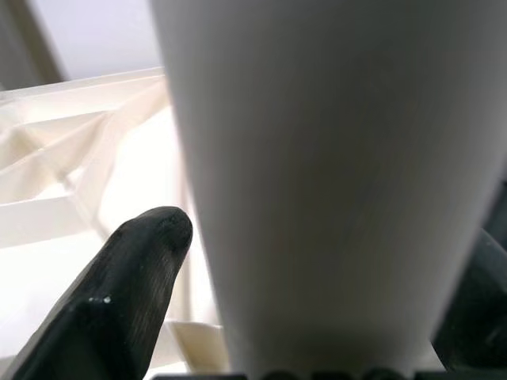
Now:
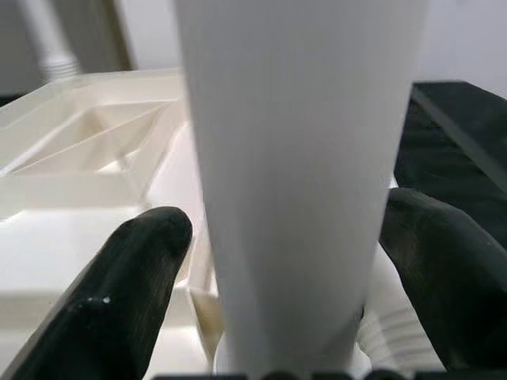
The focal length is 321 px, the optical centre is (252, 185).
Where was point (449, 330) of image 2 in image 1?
on the gripper
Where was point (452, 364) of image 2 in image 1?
on the gripper
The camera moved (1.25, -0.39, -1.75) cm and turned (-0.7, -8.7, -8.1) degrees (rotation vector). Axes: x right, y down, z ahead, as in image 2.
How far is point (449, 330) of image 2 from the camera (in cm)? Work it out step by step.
Same point in image 1: it moves with the camera, so can't triangulate
Estimated depth ≈ 6.5 cm
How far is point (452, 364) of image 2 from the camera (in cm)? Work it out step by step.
Same point in image 1: it moves with the camera, so can't triangulate
Estimated depth ≈ 6.5 cm
